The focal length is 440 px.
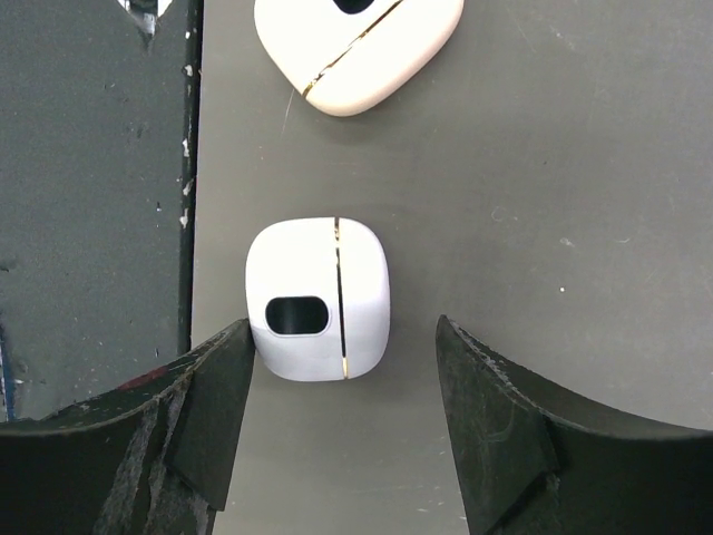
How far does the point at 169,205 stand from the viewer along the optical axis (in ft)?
0.47

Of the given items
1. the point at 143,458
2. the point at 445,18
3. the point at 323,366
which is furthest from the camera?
the point at 323,366

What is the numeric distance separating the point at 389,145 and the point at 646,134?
8.5 centimetres

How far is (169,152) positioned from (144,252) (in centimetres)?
3.5

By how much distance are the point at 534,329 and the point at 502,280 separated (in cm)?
2.3

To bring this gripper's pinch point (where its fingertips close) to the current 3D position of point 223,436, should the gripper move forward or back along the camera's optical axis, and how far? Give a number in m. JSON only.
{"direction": "back", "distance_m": 0.035}

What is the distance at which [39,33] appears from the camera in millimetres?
127

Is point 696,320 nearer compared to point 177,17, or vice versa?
point 177,17

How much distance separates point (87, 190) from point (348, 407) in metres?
0.12

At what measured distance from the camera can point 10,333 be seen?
152mm

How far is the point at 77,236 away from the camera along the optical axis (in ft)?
0.47

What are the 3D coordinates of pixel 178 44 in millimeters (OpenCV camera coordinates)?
(-53, -68, 130)

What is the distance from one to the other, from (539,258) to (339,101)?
87 mm

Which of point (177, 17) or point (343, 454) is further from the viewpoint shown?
point (343, 454)

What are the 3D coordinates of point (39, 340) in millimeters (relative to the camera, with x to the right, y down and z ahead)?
(-112, 25, 153)

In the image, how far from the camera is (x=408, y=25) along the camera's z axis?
0.11 m

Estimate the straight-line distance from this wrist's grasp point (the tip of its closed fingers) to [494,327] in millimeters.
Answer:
55

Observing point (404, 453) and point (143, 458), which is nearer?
point (143, 458)

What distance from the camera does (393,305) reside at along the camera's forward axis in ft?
0.51

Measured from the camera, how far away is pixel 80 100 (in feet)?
0.44

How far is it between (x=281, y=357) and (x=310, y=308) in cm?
1.9

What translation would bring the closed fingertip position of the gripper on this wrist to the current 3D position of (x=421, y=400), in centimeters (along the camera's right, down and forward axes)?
(2.9, 2.9, 1.8)

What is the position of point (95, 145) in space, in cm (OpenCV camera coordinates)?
(-8.3, -4.0, 13.7)

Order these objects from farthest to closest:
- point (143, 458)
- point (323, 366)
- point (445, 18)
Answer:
1. point (323, 366)
2. point (445, 18)
3. point (143, 458)

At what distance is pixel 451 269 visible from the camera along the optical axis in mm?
153

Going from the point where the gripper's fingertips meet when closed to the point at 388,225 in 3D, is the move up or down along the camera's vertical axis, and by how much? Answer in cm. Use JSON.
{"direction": "up", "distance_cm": 3.6}

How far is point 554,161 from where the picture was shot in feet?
0.47
